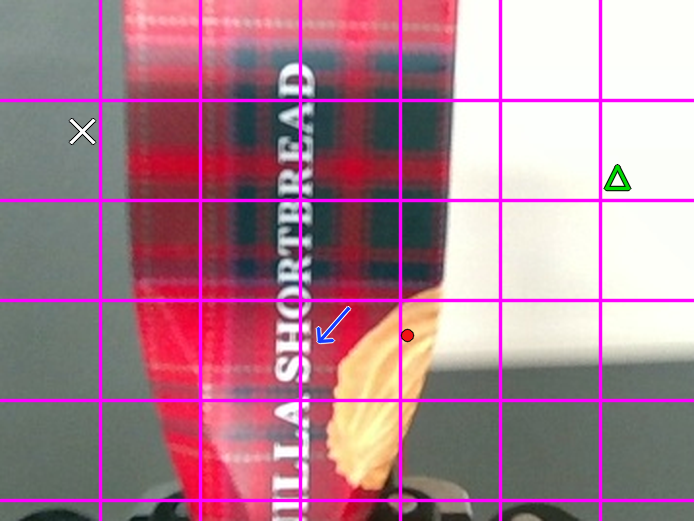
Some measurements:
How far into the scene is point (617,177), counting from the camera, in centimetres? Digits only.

39.5

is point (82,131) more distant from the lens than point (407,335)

Yep.

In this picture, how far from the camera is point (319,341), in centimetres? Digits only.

9.8

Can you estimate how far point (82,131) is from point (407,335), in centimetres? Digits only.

30.2

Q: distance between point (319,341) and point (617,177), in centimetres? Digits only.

33.6

